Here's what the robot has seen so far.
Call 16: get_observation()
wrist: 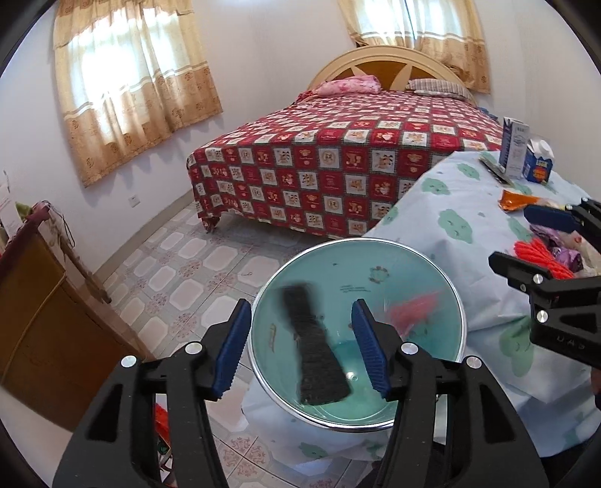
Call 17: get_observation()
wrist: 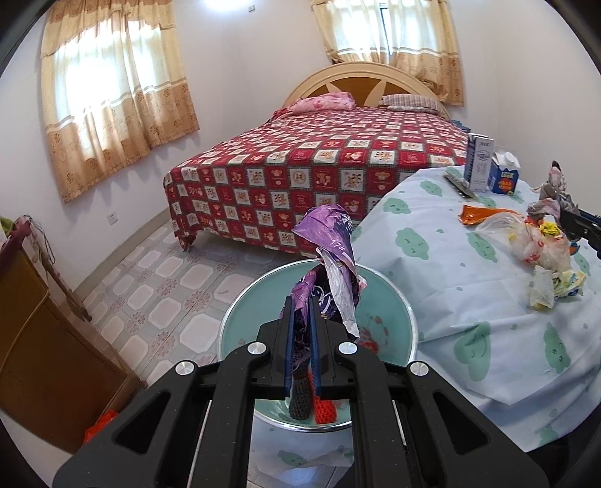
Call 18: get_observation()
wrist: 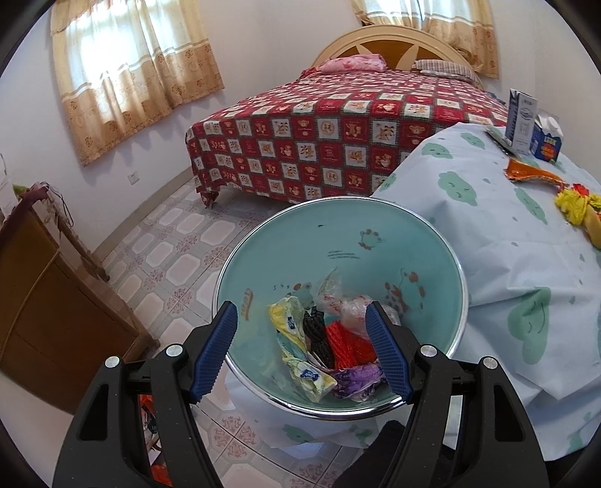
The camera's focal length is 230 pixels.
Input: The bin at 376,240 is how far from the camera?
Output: Around 10.9 inches
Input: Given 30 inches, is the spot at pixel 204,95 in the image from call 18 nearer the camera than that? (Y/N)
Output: N
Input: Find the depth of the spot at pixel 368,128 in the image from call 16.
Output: Around 27.1 inches
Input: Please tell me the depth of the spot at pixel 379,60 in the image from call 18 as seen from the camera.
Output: Around 62.3 inches
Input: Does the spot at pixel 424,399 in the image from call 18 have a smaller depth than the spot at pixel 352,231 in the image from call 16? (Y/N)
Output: Y
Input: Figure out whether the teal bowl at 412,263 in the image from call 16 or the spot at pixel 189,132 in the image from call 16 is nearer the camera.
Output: The teal bowl at 412,263 in the image from call 16
